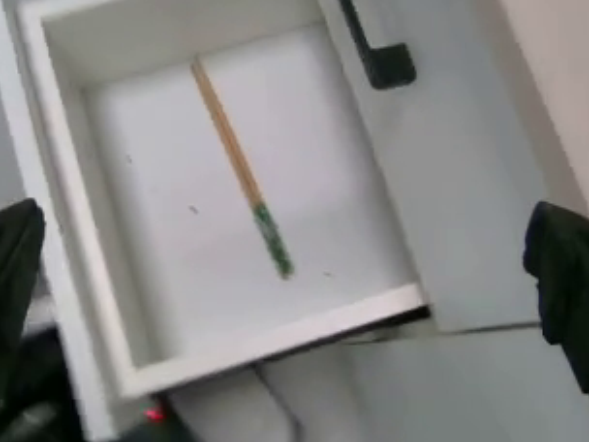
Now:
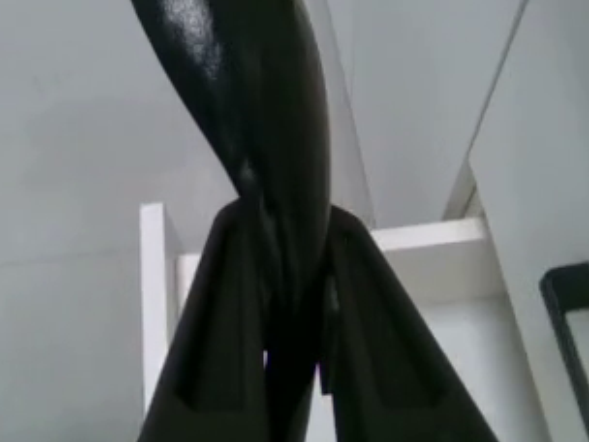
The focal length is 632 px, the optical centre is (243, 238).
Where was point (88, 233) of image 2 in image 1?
out of view
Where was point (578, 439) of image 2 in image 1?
[367, 81]
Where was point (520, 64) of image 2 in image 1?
out of view
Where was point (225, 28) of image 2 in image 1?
moved
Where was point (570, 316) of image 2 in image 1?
out of view
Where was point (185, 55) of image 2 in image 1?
moved
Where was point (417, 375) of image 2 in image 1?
on the gripper
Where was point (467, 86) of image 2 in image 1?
out of view
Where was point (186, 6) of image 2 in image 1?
out of view
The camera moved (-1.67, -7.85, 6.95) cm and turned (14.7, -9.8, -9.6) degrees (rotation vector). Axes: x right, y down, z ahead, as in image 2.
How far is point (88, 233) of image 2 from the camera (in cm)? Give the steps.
Same point in image 1: out of view, so can't triangulate
Estimated depth ≈ 106.7 cm
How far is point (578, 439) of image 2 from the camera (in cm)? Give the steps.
Same point in image 1: (367, 81)
Lens distortion: small
With the camera's turn undone = (367, 81) rotated by (-14.7, 9.8, 9.6) degrees = (491, 275)
Disparity in y = 275 − 439 = -164 px
Pixels from centre = 275 − 238 = 37 px
Depth = (focal length × move down − pixels from centre × move ahead) ÷ disparity = (632 × (-7.85) − 37 × 6.95) ÷ (-164) = (-4961.2 − 257.15) ÷ (-164) = -5218.35 ÷ (-164) = 31.8 cm
